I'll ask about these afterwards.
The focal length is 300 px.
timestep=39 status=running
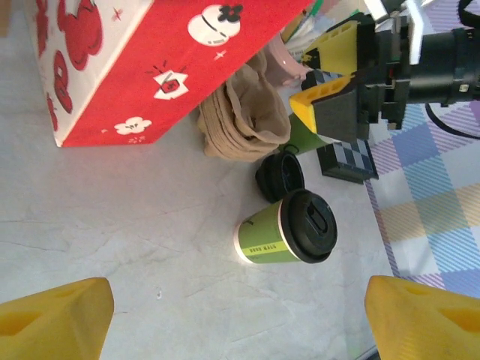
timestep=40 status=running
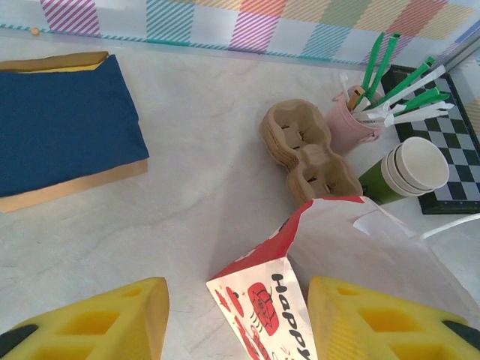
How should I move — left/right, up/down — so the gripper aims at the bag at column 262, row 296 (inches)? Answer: 0.9 to the right, 5.0 down
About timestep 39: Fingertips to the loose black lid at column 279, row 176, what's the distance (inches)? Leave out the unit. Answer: 14.0
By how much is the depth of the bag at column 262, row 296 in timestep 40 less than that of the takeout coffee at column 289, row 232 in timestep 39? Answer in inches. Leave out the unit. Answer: 2.7
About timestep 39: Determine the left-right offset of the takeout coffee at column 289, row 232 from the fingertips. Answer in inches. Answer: 2.3 to the right
